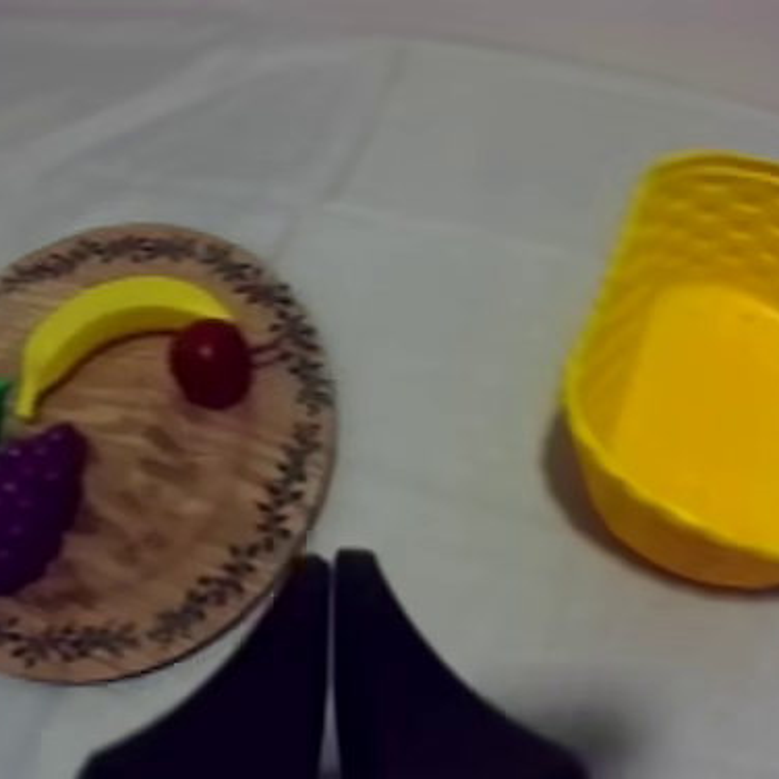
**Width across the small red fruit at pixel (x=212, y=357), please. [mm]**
The true width of the small red fruit at pixel (x=212, y=357) is 46mm.

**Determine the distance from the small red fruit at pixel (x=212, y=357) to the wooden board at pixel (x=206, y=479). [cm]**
The 3D distance between the small red fruit at pixel (x=212, y=357) and the wooden board at pixel (x=206, y=479) comes to 7cm.

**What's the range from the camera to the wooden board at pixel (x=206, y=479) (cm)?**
In camera coordinates, the wooden board at pixel (x=206, y=479) has a depth of 45cm.

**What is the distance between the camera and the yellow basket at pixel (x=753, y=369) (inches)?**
From the lens, the yellow basket at pixel (x=753, y=369) is about 18in away.

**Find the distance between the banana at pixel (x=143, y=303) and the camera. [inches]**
The depth of the banana at pixel (x=143, y=303) is 19in.

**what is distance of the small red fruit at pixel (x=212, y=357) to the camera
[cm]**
The depth of the small red fruit at pixel (x=212, y=357) is 44cm.

